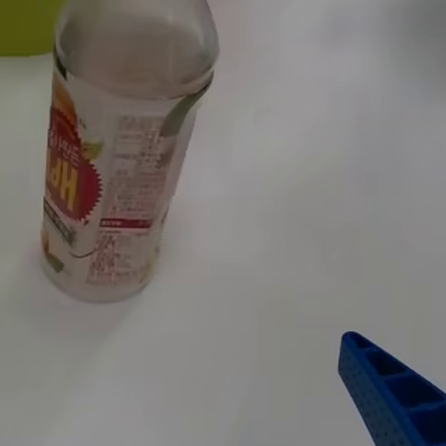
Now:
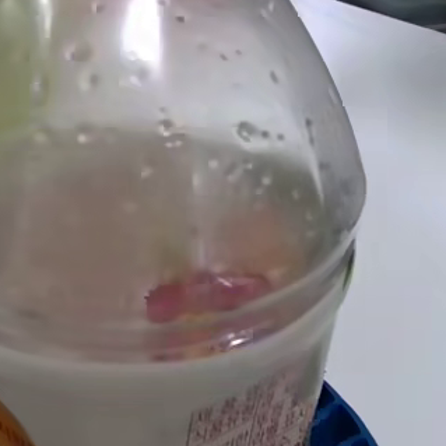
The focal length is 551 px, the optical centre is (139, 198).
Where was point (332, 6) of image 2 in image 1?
out of view
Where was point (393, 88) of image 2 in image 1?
[382, 22]
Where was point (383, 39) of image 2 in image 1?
out of view
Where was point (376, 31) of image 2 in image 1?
out of view
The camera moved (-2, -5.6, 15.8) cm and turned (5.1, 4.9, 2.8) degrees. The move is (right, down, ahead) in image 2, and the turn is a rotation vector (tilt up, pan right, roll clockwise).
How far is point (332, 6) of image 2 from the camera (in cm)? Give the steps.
Same point in image 1: out of view, so can't triangulate
Depth by eye ≈ 66.2 cm
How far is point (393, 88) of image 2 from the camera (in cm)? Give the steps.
Same point in image 1: (382, 22)
Lens distortion: small
Corrected for the turn = (382, 22) rotated by (-5.1, -4.9, -2.8) degrees = (315, 70)
Shift in x = 315 − 393 = -78 px
Pixels from centre = 315 − 139 = 176 px
Depth = (focal length × move right − pixels from centre × move ahead) ÷ shift = (551 × (-2) − 176 × 15.8) ÷ (-78) = (-1102 − 2780.8) ÷ (-78) = -3882.8 ÷ (-78) = 49.8 cm
